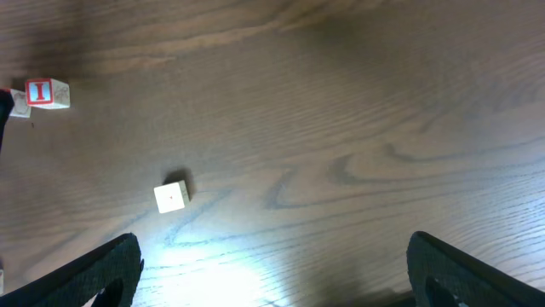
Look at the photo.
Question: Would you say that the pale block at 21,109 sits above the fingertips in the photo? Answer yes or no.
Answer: yes

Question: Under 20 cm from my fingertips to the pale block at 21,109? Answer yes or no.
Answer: no

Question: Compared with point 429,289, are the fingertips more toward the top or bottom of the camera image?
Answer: top

